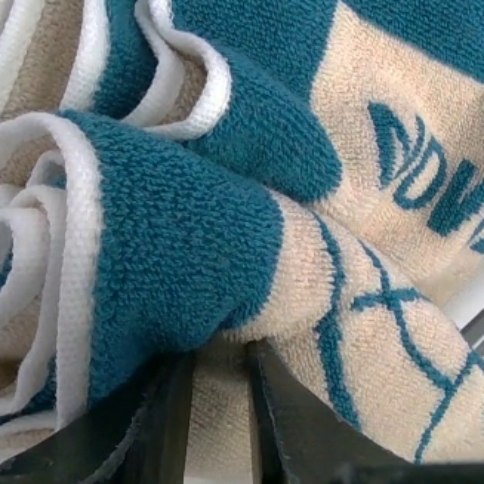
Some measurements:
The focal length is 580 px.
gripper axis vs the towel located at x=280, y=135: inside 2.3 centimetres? No
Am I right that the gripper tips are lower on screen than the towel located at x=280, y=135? Yes
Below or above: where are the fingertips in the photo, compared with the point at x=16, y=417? Above
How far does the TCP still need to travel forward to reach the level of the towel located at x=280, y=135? 2.1 centimetres
